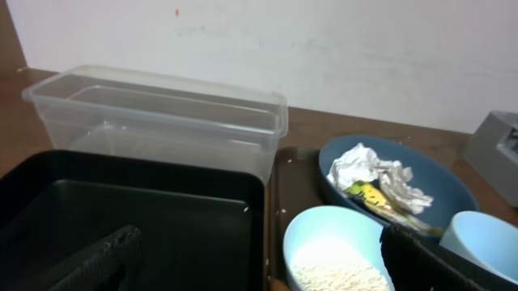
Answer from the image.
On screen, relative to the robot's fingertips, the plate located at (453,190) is higher.
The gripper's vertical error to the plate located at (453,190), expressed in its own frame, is 13.9 cm down.
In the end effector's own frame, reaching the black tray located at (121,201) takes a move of 16.6 cm to the left, 12.5 cm down and 18.0 cm forward.
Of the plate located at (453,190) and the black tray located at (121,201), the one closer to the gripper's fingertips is the black tray.
